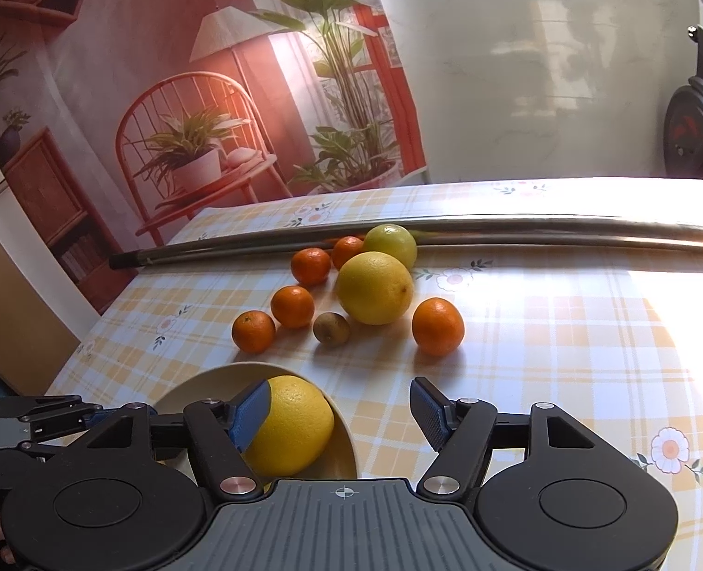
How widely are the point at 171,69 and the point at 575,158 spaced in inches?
56.00

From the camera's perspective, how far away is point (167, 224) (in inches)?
35.23

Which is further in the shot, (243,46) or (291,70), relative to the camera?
(291,70)

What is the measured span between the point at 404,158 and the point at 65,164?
41.90 inches

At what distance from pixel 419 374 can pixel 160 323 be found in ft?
1.029

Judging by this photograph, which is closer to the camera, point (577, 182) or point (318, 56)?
point (577, 182)

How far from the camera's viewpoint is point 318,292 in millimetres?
325

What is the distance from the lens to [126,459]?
53 millimetres

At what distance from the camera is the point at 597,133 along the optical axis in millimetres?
988

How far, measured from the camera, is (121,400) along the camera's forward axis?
0.287 meters

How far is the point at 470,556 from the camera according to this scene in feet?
0.117

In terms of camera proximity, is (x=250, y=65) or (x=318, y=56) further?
(x=318, y=56)

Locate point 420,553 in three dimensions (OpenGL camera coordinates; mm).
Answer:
(10, -37, -37)

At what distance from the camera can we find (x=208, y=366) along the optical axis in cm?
29.1

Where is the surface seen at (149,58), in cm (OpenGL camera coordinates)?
(-51.5, 60.0, -63.8)

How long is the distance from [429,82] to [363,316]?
3.924ft

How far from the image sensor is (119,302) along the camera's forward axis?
0.459 metres

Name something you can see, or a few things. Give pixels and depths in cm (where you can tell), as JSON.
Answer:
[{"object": "large lemon", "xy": [374, 287], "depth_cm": 23.9}, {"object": "greenish citrus", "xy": [391, 245]}, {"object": "small brown fruit", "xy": [331, 329], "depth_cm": 25.5}]
